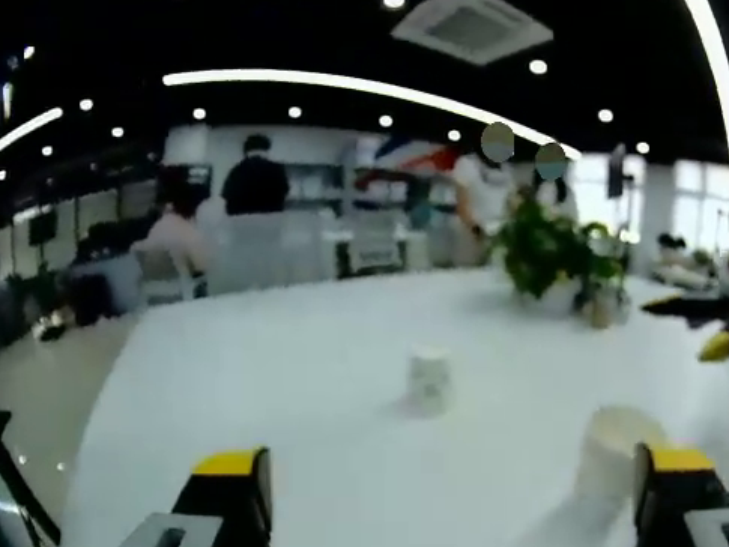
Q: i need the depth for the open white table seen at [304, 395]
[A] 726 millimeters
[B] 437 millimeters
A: [B]
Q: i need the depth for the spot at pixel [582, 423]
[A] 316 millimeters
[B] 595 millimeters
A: [A]
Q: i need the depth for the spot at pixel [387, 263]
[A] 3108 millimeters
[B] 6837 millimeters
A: [A]
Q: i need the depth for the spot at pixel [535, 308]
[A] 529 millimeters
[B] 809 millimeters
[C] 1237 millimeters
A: [B]
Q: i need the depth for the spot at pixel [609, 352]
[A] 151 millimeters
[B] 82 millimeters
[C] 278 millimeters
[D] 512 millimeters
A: [D]
